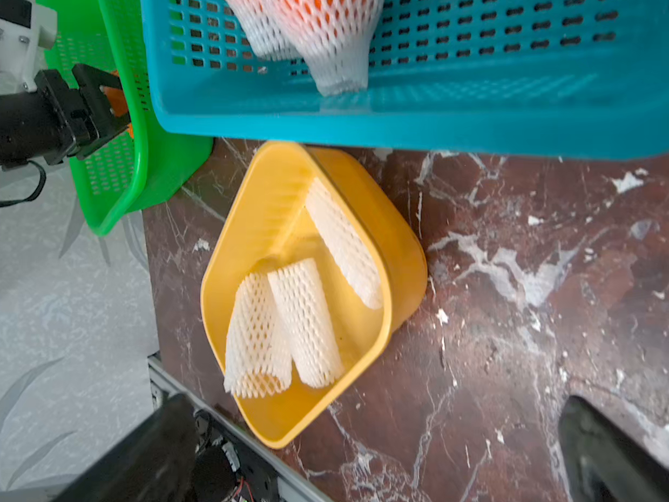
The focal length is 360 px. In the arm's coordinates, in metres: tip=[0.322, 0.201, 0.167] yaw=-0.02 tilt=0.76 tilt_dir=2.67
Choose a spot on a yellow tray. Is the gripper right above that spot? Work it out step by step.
Yellow tray: at (268, 236)
Going straight down, the gripper lands at: (550, 261)
Error right in the image ≈ -0.251 m
Error up in the image ≈ -0.023 m (measured in the arm's xy plane; from this camera angle, the point appears above the landing spot)
Image right, in the arm's axes = (cos(yaw), sin(yaw)) = (cos(-0.02), sin(-0.02)) = (1.000, -0.020)
Image up, in the arm's axes = (-sin(yaw), cos(yaw)) = (0.020, 1.000)
Move = error right · image right + error up · image up = -0.251 · (1.000, -0.020) + (-0.023) · (0.020, 1.000) = (-0.251, -0.018) m
Target = tip + move = (0.322, 0.201) + (-0.251, -0.018) = (0.071, 0.183) m
Length of the move = √((-0.251)² + (-0.018)²) = 0.252 m
Lined up (within 0.02 m)? 0.252 ≥ 0.02, so no
